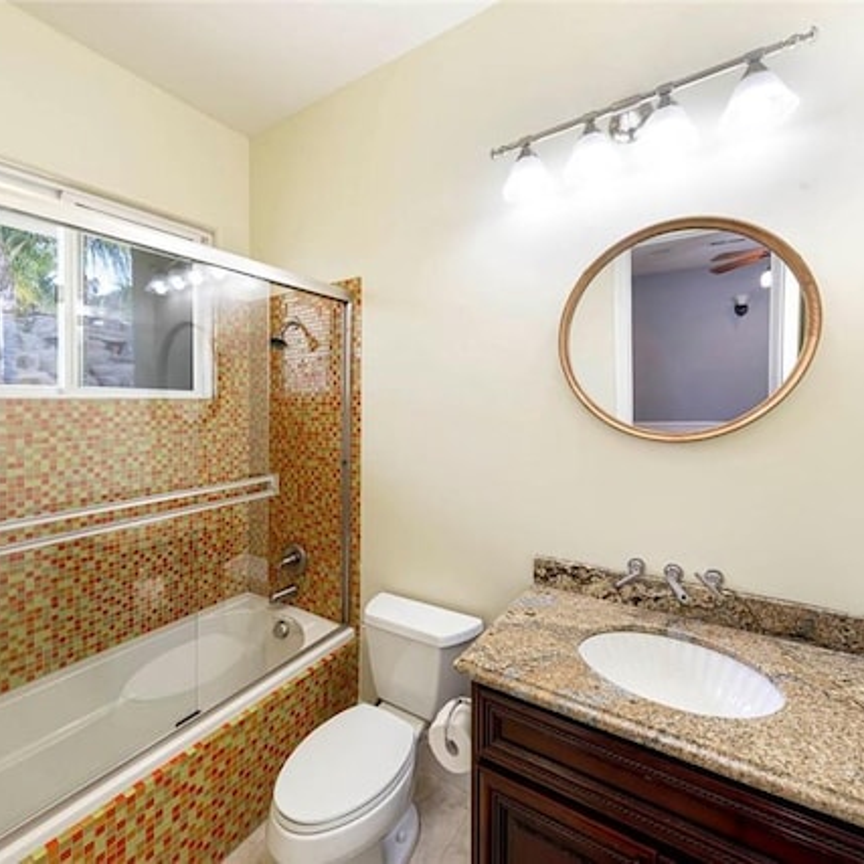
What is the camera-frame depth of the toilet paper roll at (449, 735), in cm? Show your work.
Opposite edges: (453, 699), (454, 774)
Actual size across the line of sight ~ 21.6 cm
Apparent size = sqrt((454 - 453)**2 + (774 - 699)**2) = 75 px
Focal length ~ 470 px
Distance from the camera = focal length * actual size / apparent size = 470 * 21.6 / 75 = 135.4 cm
